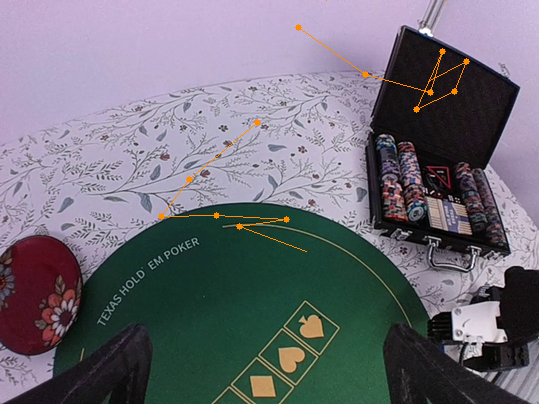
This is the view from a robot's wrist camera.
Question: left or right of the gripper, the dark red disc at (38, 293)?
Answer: left

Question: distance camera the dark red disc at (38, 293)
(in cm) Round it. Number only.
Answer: 26

